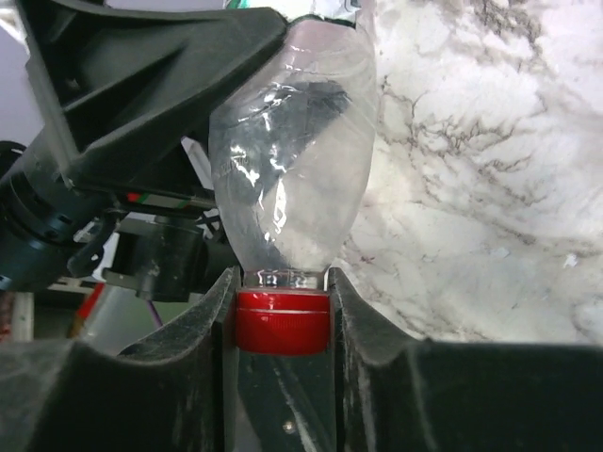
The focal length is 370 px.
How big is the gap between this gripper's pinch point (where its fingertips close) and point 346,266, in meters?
0.207

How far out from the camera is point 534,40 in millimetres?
275

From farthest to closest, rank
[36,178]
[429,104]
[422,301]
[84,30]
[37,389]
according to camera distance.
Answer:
1. [429,104]
2. [422,301]
3. [36,178]
4. [84,30]
5. [37,389]

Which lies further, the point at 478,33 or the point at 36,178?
the point at 478,33

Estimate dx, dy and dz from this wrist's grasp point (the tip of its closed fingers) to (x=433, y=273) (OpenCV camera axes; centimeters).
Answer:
(10.7, 1.6, 14.0)

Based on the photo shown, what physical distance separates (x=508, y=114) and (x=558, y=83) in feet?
0.116

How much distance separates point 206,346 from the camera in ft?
0.255

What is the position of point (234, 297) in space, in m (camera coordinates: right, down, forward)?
(-0.022, 0.021, 0.114)

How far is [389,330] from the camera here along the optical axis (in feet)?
0.266

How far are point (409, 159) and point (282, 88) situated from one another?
23.5 centimetres

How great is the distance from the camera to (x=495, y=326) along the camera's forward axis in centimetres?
24.9

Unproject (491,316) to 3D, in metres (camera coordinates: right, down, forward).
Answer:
(0.129, 0.061, 0.252)

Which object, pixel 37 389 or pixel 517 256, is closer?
pixel 37 389

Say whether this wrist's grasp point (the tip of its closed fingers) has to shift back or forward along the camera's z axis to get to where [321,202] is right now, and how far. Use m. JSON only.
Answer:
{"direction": "back", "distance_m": 0.031}

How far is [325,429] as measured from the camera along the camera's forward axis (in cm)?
5.6

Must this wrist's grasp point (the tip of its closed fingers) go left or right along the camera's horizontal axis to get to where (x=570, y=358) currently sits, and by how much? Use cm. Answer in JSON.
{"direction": "right", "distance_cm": 3.0}

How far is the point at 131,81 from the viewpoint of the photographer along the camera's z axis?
12.5 cm

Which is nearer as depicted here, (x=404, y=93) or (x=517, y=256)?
(x=517, y=256)

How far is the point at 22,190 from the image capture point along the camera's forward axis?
178 mm

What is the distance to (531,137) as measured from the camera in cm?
26.1

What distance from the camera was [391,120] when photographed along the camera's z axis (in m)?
0.352

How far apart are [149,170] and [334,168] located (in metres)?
0.084

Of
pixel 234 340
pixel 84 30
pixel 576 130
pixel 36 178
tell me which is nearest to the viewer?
pixel 234 340

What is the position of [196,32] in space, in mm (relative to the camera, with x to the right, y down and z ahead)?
(-36, -65, 122)

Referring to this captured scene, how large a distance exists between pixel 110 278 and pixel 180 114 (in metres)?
0.280

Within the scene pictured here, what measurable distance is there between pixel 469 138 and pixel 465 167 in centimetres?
2.4

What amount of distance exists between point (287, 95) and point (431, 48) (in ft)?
0.934
